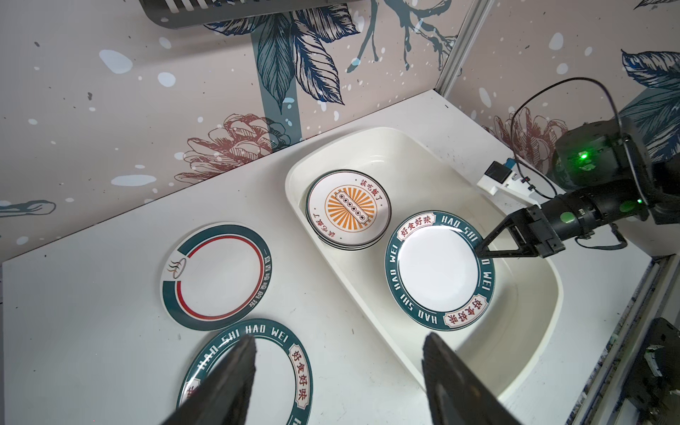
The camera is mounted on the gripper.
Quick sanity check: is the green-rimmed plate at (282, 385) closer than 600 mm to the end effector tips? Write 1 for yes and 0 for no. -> 1
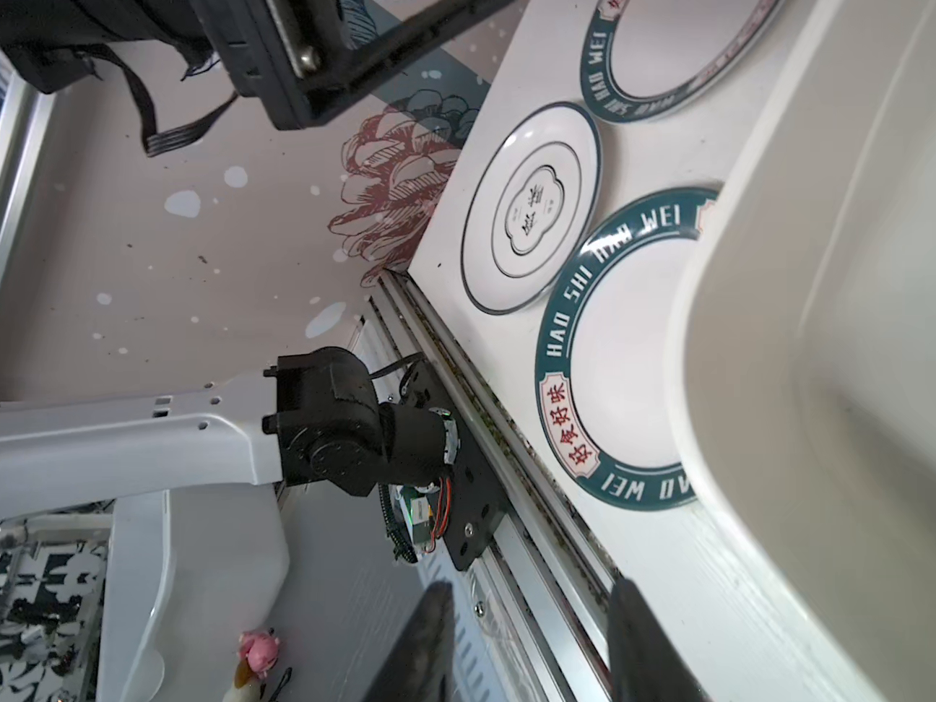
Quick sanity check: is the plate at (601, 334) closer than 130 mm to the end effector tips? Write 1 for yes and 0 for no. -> 0
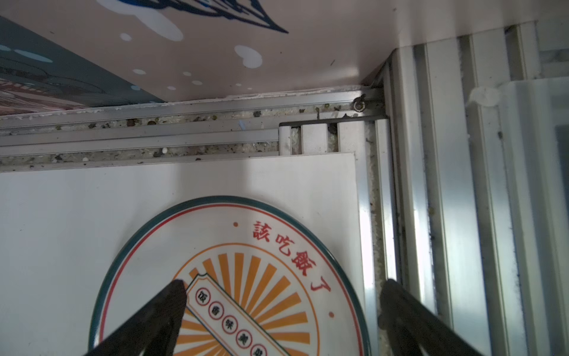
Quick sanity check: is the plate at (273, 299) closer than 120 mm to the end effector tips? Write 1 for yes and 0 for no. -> 1
